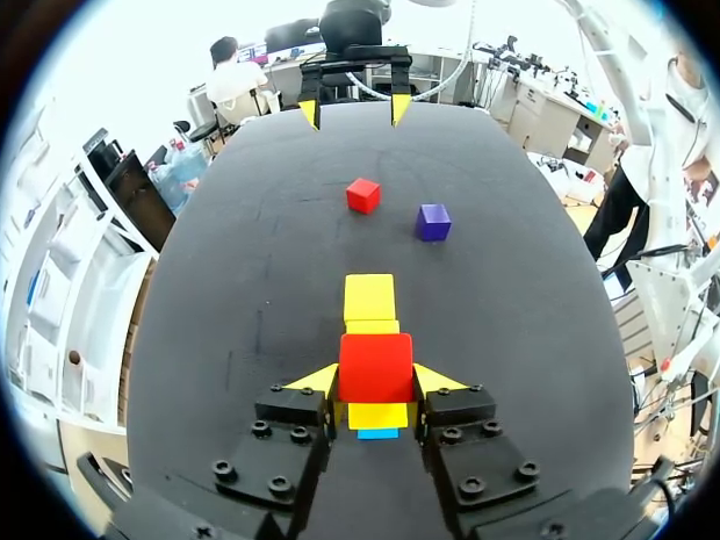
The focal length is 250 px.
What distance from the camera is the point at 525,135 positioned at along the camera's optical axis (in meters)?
1.363

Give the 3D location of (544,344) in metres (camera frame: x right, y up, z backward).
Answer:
(0.199, -0.081, -0.201)

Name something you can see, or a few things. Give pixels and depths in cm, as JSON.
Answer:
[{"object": "held red cube", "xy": [375, 367], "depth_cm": 10.4}]

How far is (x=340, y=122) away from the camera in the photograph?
0.469 metres

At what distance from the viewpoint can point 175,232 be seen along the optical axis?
0.323 metres

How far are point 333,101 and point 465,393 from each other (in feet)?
7.258

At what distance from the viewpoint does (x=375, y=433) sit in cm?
16.4

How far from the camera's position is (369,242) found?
284 millimetres

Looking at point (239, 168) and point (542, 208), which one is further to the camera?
point (239, 168)

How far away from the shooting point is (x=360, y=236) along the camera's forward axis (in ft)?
0.952

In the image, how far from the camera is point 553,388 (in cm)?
17.3

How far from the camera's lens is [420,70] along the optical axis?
6.309ft

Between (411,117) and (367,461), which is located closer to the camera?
(367,461)

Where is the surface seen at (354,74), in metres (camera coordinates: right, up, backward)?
(-0.066, 1.467, -1.409)

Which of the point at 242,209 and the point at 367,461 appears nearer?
the point at 367,461

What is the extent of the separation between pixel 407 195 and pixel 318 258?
0.152 m

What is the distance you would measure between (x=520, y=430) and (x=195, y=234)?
1.594ft

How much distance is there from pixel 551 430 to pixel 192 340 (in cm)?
40.4
